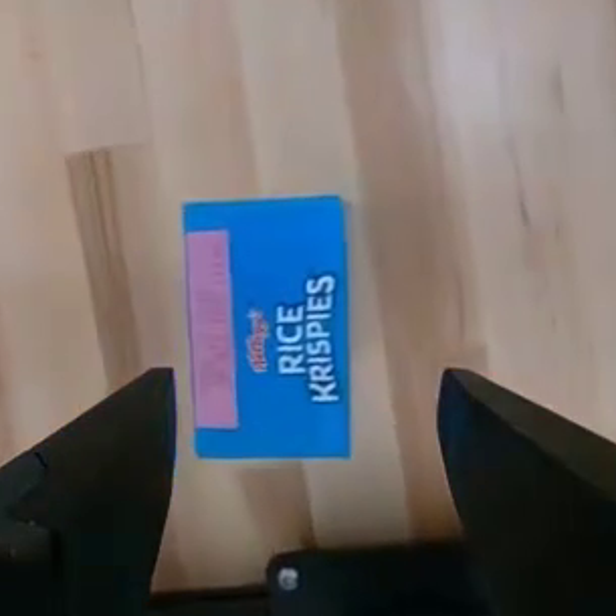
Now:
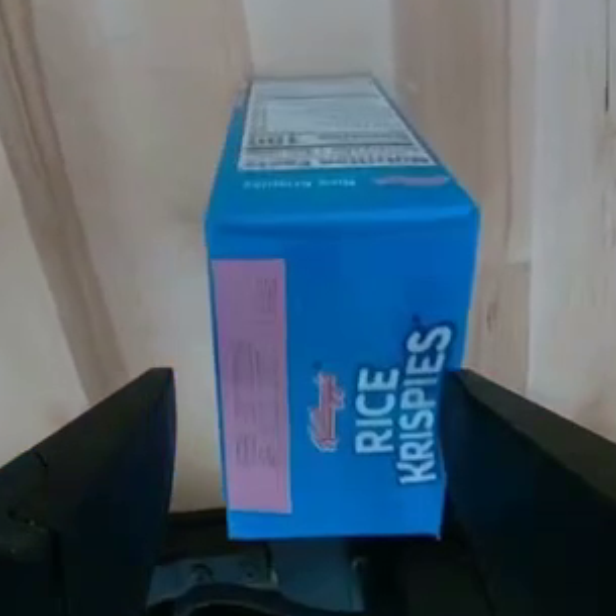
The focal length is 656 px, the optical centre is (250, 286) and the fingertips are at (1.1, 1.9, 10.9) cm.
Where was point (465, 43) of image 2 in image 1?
[412, 185]
